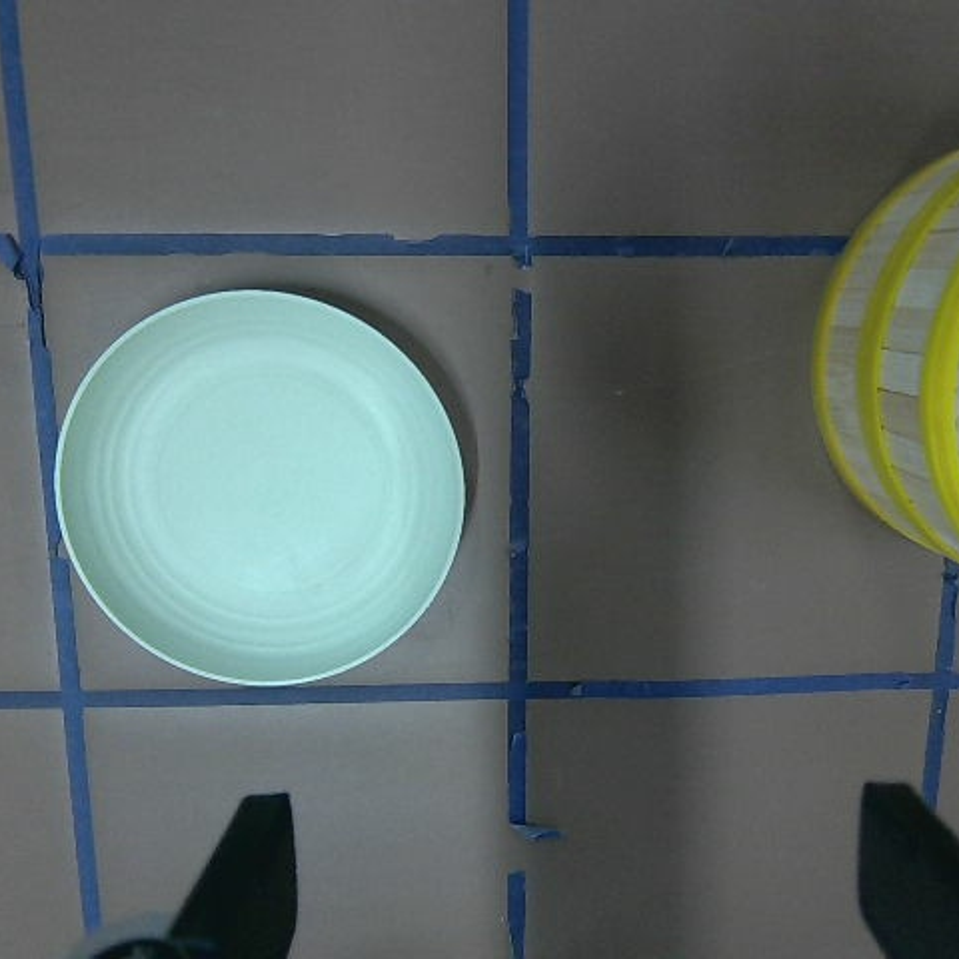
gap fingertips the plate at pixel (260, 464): 35.4 cm
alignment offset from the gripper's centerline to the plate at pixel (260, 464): left: 13.8 cm and up: 3.1 cm
